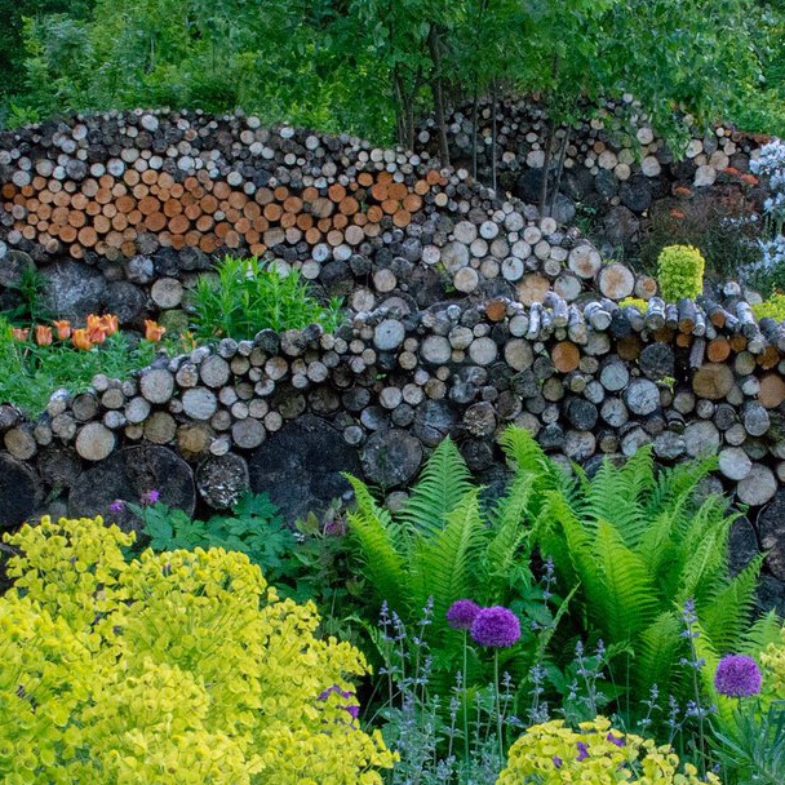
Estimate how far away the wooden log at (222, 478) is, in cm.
456.6
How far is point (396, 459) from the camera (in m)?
4.656
